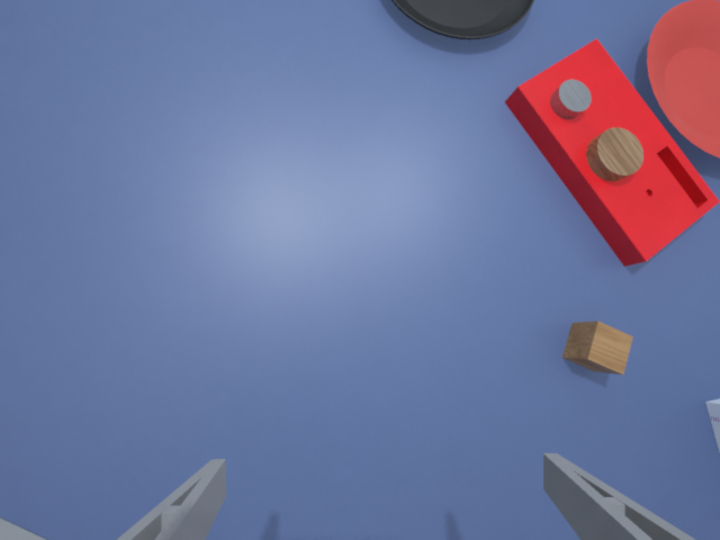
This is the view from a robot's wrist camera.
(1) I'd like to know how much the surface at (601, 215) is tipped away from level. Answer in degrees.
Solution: 90
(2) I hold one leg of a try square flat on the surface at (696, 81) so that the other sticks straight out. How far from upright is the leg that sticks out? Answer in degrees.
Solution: 0
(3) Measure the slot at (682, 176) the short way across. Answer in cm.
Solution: 1.3
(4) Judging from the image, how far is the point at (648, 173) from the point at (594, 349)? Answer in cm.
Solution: 15.1
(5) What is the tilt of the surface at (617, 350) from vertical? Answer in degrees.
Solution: 90
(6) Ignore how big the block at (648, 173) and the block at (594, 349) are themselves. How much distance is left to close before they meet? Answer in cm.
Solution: 6.1
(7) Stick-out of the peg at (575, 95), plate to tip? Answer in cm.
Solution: 1.1
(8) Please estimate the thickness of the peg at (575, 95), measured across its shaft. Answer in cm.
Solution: 2.7
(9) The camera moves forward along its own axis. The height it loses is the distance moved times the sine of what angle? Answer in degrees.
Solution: 77
